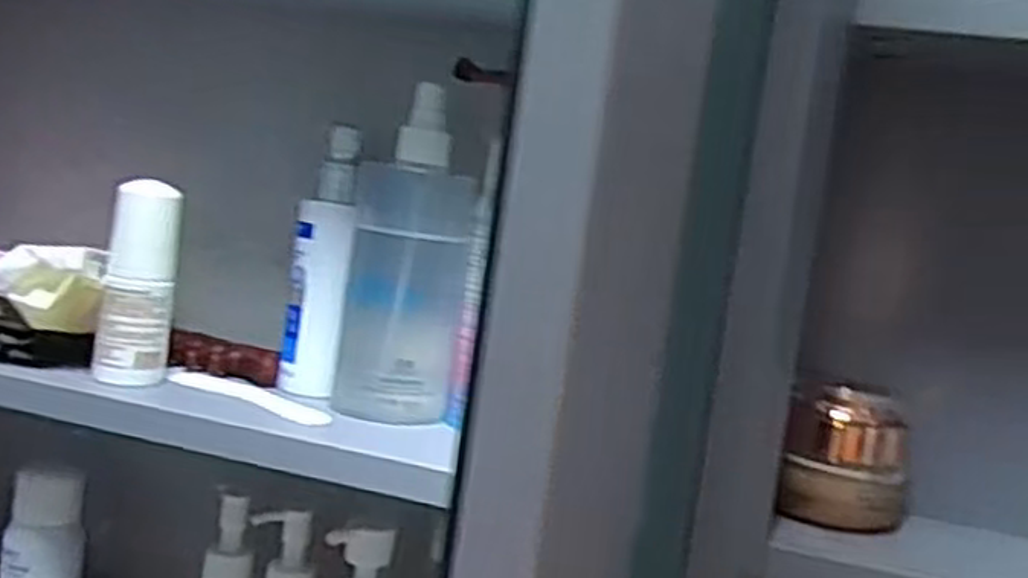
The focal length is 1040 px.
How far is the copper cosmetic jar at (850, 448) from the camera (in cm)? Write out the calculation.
Edge pixels: (842, 382), (842, 531)
Actual size ≈ 6.9 cm
Size in the image = 531 - 382 = 149 px
Depth = focal length * actual size / size in the image = 1040 * 6.9 / 149 = 48.2 cm
